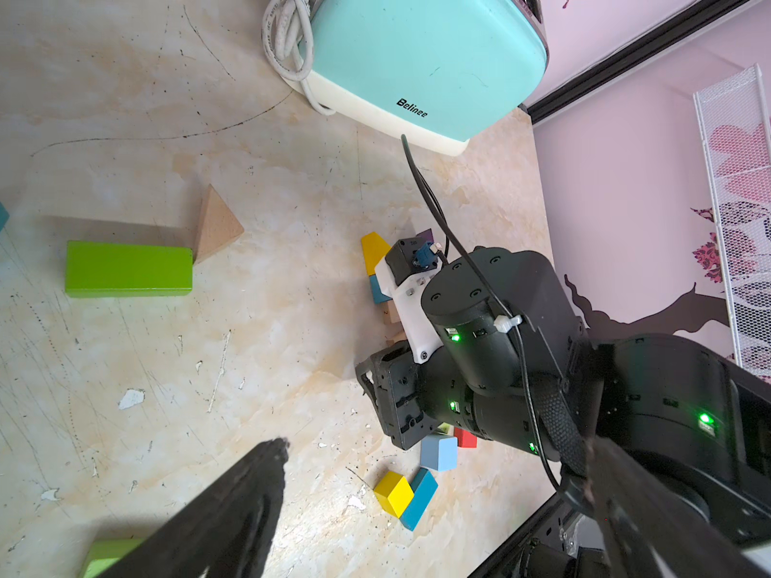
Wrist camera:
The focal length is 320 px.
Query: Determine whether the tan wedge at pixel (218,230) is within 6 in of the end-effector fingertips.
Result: No
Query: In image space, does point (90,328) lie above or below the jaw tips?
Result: Above
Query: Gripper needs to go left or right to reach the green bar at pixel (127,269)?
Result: Left
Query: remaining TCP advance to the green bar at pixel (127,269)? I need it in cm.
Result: 12.2 cm
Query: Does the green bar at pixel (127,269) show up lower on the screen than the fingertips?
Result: No
